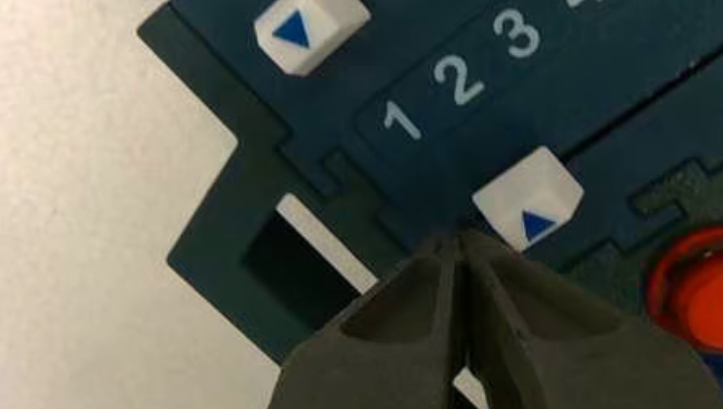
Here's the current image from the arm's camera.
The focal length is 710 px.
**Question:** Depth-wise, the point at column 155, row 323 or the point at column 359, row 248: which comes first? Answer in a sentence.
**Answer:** Between the point at column 155, row 323 and the point at column 359, row 248, the one that comes first in depth is the point at column 359, row 248.

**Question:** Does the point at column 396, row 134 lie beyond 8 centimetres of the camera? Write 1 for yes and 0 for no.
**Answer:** 1

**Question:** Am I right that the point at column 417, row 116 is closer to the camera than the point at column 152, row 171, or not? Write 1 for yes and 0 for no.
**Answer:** 1

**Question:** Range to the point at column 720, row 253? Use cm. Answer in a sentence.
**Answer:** The distance from the camera to the point at column 720, row 253 is 14.6 centimetres.

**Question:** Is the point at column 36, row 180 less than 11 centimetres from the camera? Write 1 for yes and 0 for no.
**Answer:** 0

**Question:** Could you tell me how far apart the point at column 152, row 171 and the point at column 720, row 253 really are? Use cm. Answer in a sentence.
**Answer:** A string stretched from the point at column 152, row 171 to the point at column 720, row 253 would measure 19.2 centimetres.

